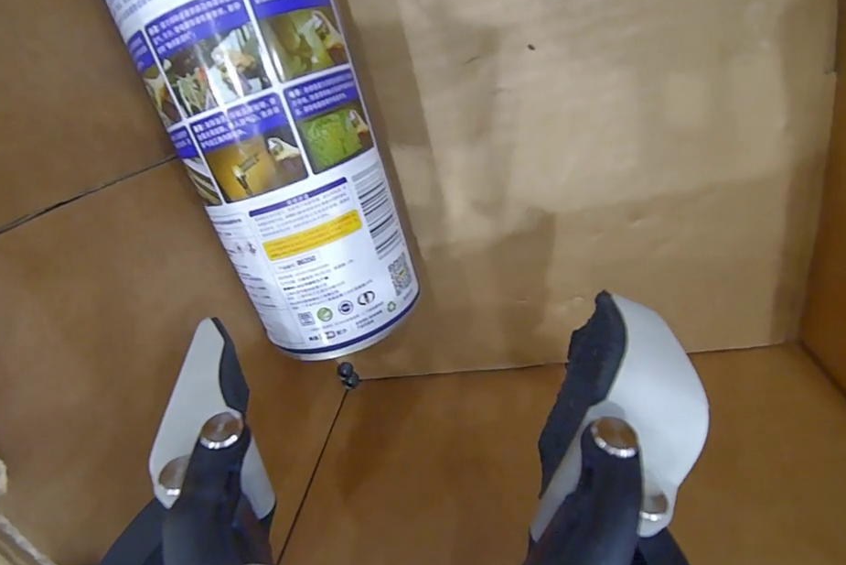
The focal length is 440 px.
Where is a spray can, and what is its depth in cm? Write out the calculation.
Location: (257, 96)
Edge pixels: (159, 115), (349, 52)
Span in pixels = sqrt((349 - 159)**2 + (115 - 52)**2) = 200 px
Physical span ~ 5.8 cm
Distance from the camera = focal length * physical span / span in pixels = 440 * 5.8 / 200 = 12.8 cm
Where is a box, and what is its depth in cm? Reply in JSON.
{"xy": [605, 77], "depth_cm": 14.8}
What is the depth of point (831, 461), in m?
0.135
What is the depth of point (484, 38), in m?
0.149
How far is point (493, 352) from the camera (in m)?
0.221
